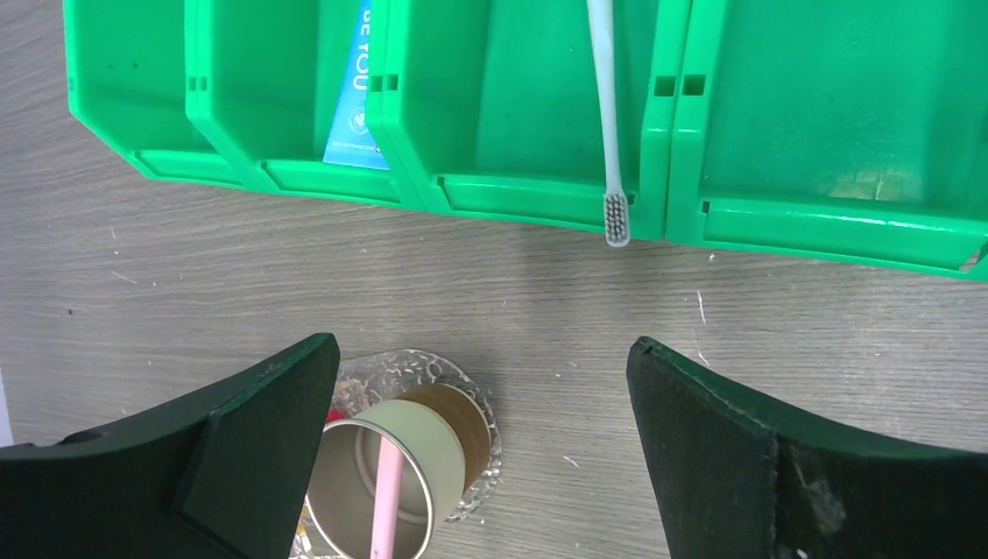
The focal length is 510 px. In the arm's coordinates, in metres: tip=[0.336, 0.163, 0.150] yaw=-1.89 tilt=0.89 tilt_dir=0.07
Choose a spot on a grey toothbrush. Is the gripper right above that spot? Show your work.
Grey toothbrush: pixel (612, 169)
Going straight down, the gripper lands at: (589, 301)
Gap right in the image: about 0.022 m
Gap up in the image: about 0.062 m
Image right, in the arm's axes = (cos(yaw), sin(yaw)) = (cos(-1.89), sin(-1.89)) = (-0.314, -0.949)
Image up, in the arm's axes = (-sin(yaw), cos(yaw)) = (0.949, -0.314)
Move = gap right * image right + gap up * image up = 0.022 * (-0.314, -0.949) + 0.062 * (0.949, -0.314) = (0.052, -0.040) m
New position = tip + move = (0.336, 0.163) + (0.052, -0.040) = (0.388, 0.123) m
Length of the move = sqrt(0.052^2 + (-0.040)^2) = 0.066 m
Lined up (within 0.02 m)? 0.066 >= 0.02, so no
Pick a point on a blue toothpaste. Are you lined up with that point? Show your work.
Blue toothpaste: pixel (351, 146)
Going straight down, the gripper lands at: (589, 301)
Gap right in the image: about -0.117 m
Gap up in the image: about 0.083 m
Image right, in the arm's axes = (cos(yaw), sin(yaw)) = (cos(-1.89), sin(-1.89)) = (-0.314, -0.949)
Image up, in the arm's axes = (-sin(yaw), cos(yaw)) = (0.949, -0.314)
Move = gap right * image right + gap up * image up = -0.117 * (-0.314, -0.949) + 0.083 * (0.949, -0.314) = (0.116, 0.085) m
New position = tip + move = (0.336, 0.163) + (0.116, 0.085) = (0.452, 0.248) m
Length of the move = sqrt(0.116^2 + 0.085^2) = 0.144 m
Lined up (within 0.02 m)? 0.144 >= 0.02, so no
